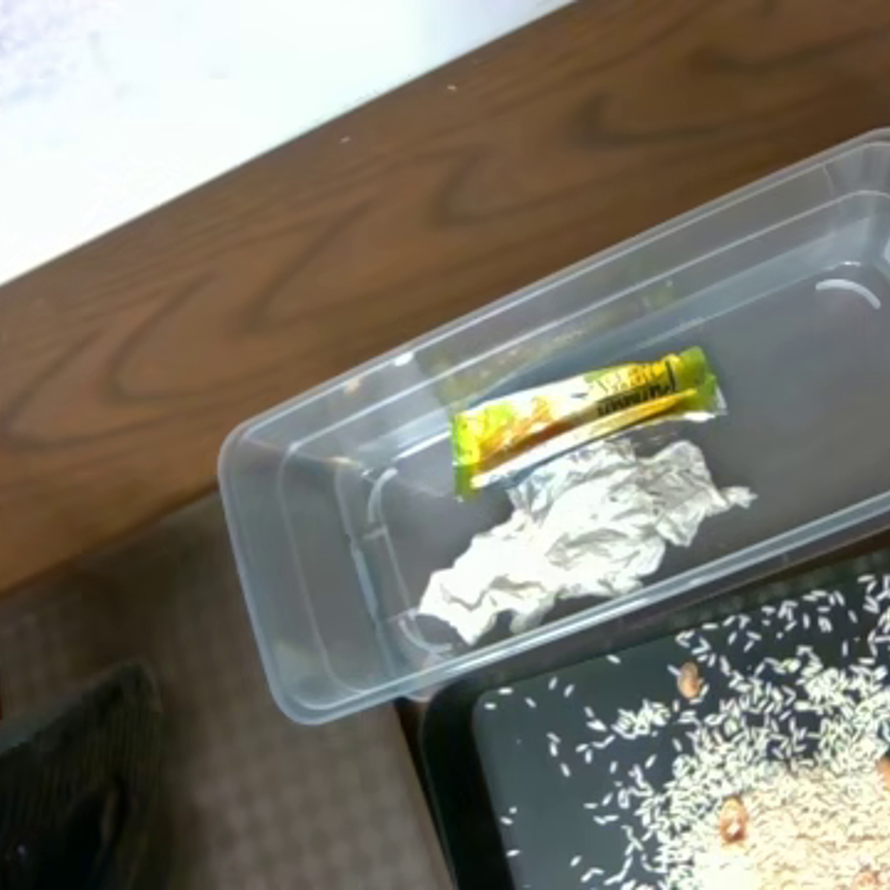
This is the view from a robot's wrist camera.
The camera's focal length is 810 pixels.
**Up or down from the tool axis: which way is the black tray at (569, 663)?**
down

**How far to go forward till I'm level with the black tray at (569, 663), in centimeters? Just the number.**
24.3

